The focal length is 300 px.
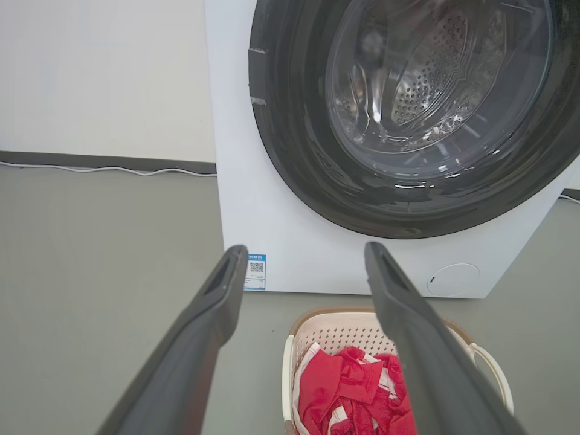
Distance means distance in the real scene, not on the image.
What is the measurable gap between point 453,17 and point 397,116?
5.74 inches

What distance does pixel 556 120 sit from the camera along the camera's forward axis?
0.38 m

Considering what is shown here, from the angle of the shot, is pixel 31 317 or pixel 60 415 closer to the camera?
pixel 60 415

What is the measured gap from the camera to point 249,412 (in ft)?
1.64

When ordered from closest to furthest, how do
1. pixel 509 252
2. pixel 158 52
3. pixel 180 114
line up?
pixel 509 252
pixel 158 52
pixel 180 114

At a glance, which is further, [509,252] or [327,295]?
[327,295]

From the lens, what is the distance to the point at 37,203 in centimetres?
91.9

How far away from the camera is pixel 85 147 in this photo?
1095 mm

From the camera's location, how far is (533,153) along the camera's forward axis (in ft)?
1.35

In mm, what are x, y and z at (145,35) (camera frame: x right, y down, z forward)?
(-420, -529, 857)

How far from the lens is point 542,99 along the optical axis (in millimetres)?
375

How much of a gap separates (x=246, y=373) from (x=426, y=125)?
535 millimetres

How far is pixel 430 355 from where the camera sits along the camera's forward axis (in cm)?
6.3

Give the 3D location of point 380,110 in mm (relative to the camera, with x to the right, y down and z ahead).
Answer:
(143, -169, 454)

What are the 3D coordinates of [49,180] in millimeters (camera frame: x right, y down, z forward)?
(-807, -123, 1021)

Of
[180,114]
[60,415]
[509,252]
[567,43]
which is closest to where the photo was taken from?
[567,43]

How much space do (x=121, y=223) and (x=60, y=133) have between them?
0.49m

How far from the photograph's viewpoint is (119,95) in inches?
38.37

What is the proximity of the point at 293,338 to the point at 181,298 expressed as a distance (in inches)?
13.36

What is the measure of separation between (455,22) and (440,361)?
0.47m

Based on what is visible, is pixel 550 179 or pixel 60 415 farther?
pixel 60 415

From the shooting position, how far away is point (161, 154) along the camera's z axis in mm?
1115

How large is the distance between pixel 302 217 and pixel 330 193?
86mm
